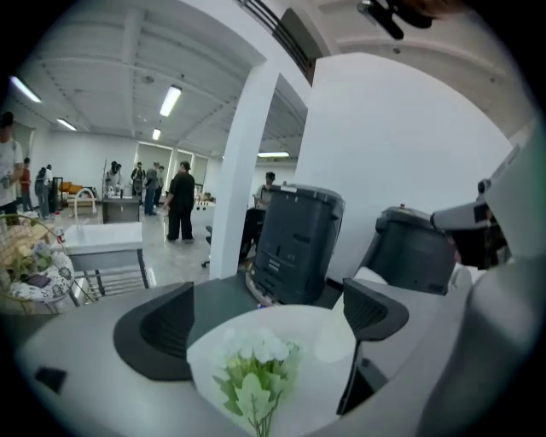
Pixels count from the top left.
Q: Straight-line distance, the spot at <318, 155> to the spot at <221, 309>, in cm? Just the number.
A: 197.7
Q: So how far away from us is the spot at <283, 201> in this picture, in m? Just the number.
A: 0.933
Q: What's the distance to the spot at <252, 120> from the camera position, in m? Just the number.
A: 0.964
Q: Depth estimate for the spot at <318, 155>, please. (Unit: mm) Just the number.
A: 1540
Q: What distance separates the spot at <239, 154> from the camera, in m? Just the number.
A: 0.976
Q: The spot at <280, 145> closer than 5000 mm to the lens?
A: yep
